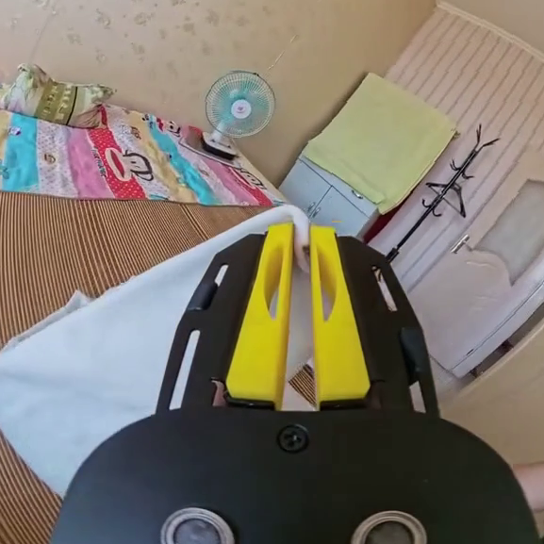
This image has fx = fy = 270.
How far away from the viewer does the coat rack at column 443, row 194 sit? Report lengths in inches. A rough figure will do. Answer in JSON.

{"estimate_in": 90}

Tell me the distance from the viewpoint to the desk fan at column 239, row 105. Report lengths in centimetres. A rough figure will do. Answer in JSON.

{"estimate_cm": 151}

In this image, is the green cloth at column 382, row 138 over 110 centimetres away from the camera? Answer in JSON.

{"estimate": true}

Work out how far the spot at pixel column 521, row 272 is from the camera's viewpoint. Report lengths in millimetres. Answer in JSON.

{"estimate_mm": 2038}

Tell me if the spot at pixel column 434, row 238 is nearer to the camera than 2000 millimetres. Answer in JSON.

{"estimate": false}

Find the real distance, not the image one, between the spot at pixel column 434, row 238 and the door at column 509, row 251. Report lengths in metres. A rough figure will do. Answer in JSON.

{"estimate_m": 0.88}

